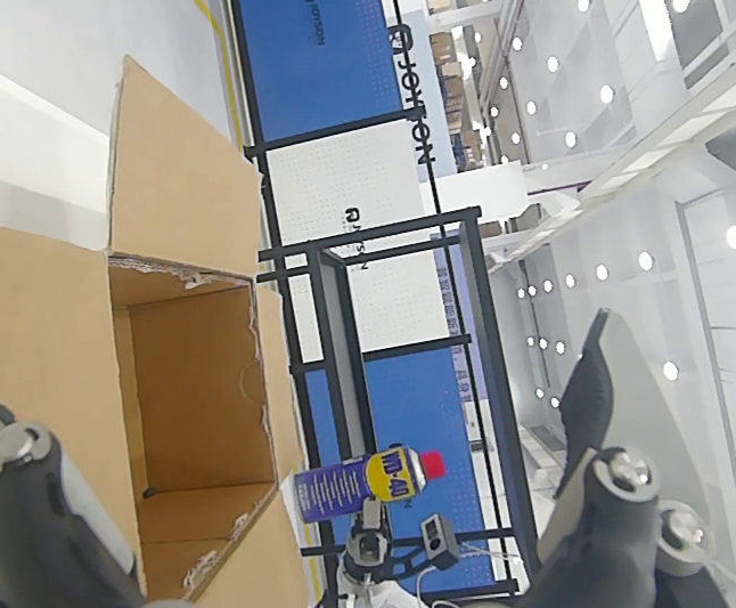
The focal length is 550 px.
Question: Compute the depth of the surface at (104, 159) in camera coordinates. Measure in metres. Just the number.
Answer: 0.616

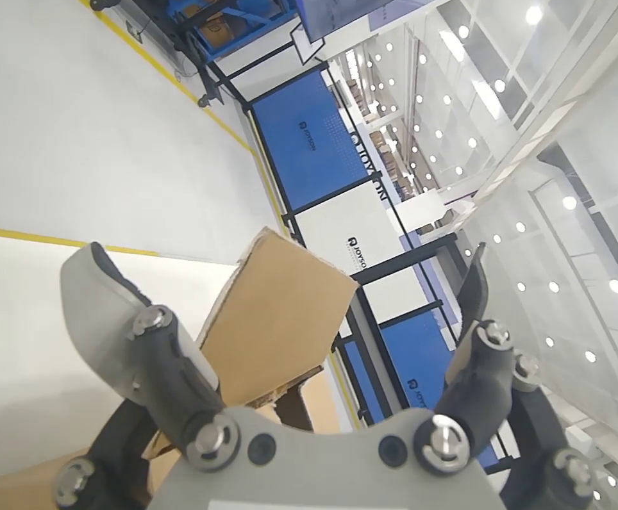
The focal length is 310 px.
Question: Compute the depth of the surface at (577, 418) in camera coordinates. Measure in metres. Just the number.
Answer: 4.749

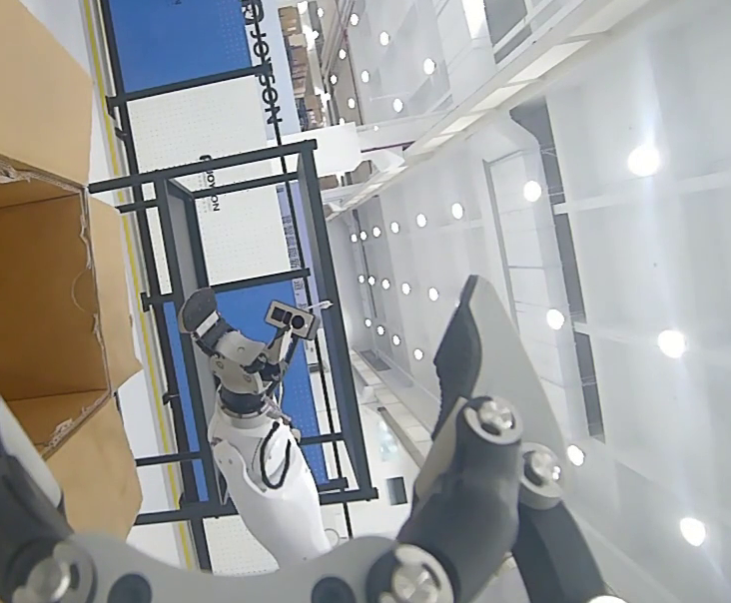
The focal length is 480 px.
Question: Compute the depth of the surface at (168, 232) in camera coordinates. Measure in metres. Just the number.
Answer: 0.988

